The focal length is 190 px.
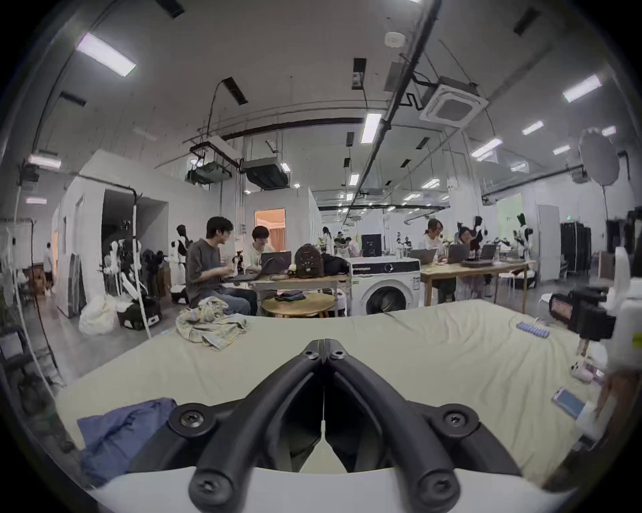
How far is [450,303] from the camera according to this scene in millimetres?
1063

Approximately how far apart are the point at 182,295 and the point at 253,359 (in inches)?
129.90

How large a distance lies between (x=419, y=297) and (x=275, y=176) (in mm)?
5313

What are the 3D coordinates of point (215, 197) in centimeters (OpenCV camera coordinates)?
(-353.3, -199.5, 557.6)

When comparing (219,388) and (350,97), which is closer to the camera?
(219,388)

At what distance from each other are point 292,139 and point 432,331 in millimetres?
7099

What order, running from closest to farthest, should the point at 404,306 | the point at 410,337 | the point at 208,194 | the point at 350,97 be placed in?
1. the point at 410,337
2. the point at 404,306
3. the point at 350,97
4. the point at 208,194

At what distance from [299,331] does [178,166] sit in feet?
20.84

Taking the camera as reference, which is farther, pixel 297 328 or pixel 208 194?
pixel 208 194

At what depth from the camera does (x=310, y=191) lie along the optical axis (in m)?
6.48

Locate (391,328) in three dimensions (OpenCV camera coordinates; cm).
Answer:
(34.4, 35.0, 85.7)

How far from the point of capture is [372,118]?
2933 millimetres

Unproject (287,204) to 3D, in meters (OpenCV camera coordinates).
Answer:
(-1.165, -1.814, 6.280)

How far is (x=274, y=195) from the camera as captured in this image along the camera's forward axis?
6.24 meters

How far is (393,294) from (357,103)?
170.91 inches

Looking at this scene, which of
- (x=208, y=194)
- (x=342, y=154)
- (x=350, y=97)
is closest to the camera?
(x=350, y=97)

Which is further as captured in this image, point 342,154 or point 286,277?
point 342,154

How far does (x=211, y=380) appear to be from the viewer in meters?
0.45

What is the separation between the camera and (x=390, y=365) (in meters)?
0.55

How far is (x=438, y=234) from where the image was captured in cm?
222.2

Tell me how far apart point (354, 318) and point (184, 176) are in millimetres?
6294

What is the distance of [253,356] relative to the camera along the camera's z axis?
0.63 m

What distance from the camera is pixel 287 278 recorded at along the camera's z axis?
1546mm
